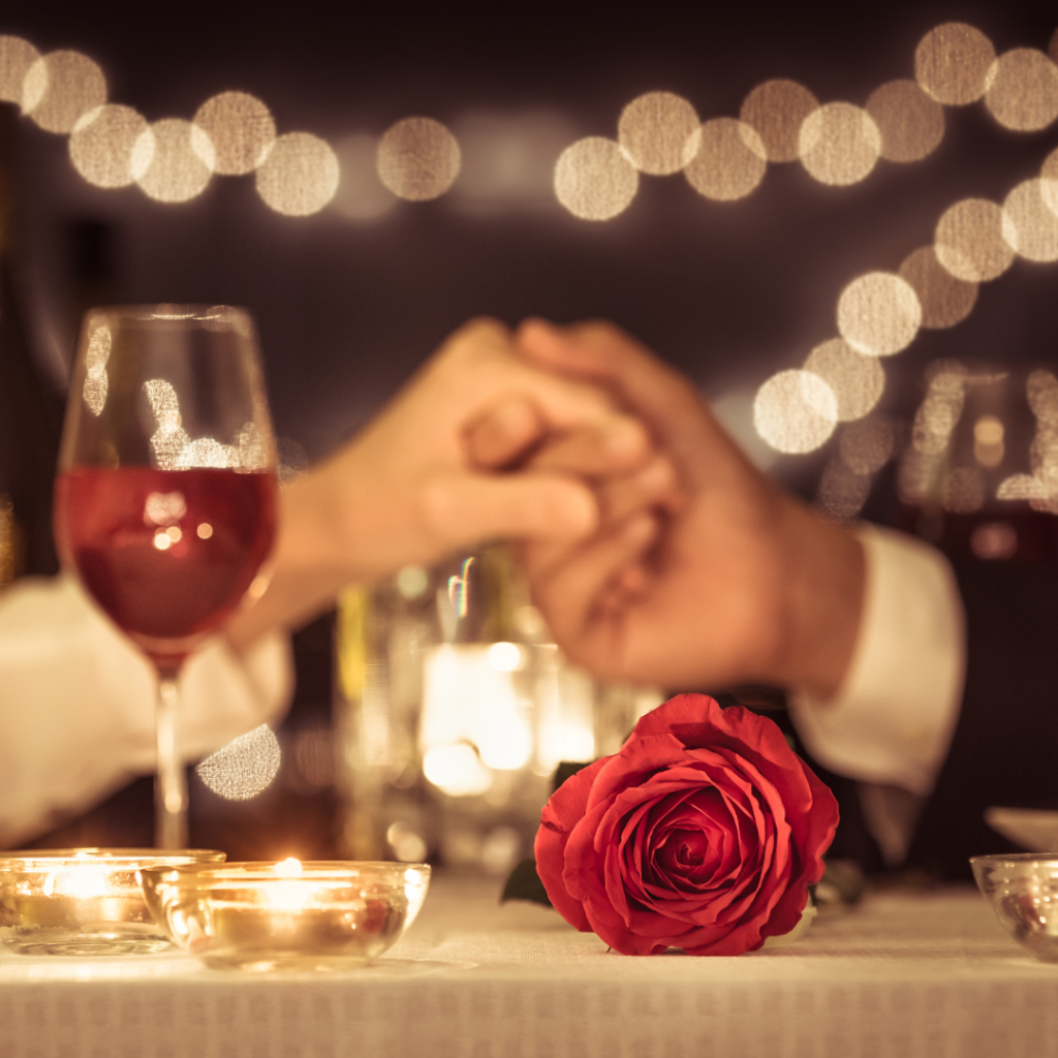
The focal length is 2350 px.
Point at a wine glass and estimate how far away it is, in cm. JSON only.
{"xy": [165, 491], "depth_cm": 88.1}
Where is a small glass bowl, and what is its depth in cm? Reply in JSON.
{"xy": [292, 912], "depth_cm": 63.8}
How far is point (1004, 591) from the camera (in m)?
1.261
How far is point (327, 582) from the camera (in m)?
1.236
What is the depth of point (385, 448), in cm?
122.5
